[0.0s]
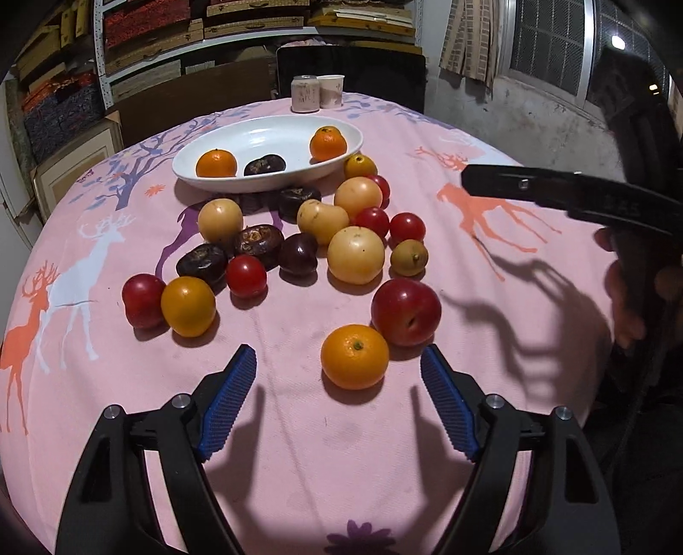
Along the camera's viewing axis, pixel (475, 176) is 12.3 centimeters out.
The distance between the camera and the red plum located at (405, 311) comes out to 13.6 centimeters.
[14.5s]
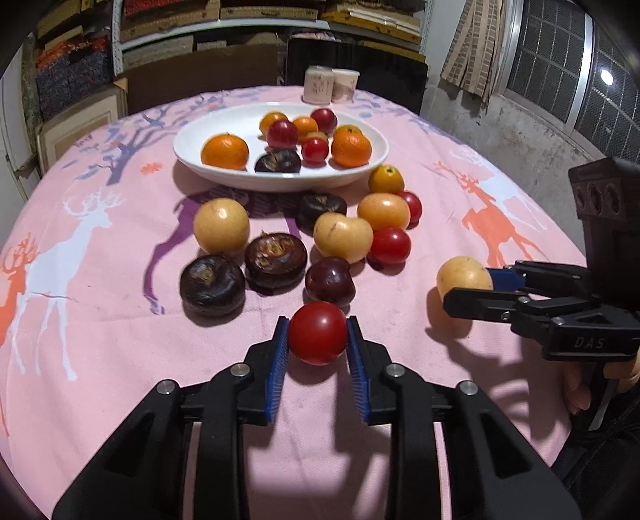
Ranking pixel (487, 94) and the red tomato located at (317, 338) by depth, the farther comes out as pixel (487, 94).
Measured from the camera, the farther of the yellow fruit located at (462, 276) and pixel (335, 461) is the yellow fruit located at (462, 276).
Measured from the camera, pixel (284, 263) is 14.9 centimeters away.
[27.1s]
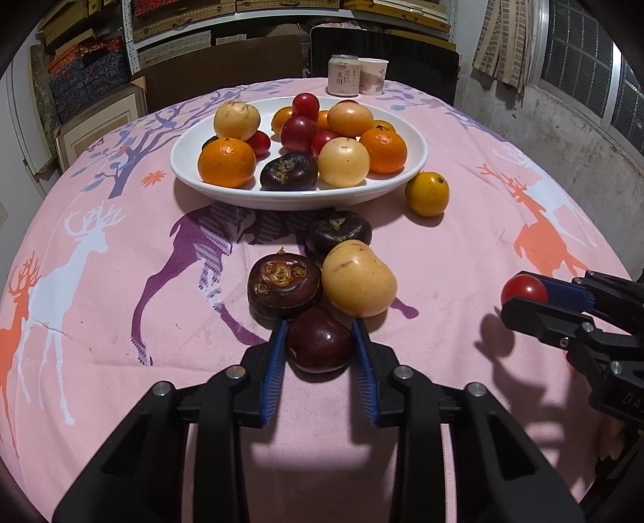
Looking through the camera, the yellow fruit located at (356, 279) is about 11.1 centimeters away.
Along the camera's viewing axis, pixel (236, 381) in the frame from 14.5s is 7.1 centimeters out.
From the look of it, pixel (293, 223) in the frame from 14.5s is 20.0 centimeters from the camera.
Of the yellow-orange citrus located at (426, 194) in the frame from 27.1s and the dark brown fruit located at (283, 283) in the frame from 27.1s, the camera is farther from the yellow-orange citrus.
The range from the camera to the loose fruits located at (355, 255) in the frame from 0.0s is 17.0 centimeters.
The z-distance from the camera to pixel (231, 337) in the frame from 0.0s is 15.8 centimeters.
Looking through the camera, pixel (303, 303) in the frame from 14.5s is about 15.5 centimeters away.
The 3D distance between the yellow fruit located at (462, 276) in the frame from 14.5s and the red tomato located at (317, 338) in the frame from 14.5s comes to 9.7 centimeters.
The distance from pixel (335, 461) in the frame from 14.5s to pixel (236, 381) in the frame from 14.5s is 7.4 centimeters.
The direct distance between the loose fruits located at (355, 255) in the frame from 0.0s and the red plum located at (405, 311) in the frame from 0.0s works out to 5.3 centimeters.
